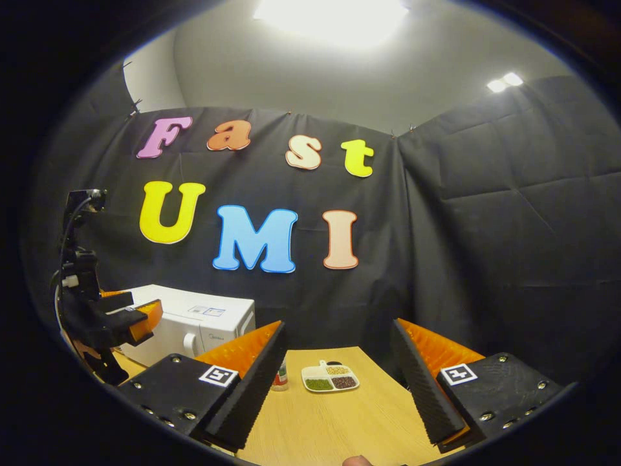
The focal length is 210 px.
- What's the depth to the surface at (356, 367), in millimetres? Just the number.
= 535
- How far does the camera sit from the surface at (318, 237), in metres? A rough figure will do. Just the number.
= 0.91
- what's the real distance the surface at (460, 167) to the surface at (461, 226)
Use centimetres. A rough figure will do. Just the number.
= 29
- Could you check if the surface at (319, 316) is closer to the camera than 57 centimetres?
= No.
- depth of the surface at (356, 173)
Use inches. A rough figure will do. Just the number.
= 40
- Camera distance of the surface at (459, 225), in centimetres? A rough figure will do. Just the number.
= 62
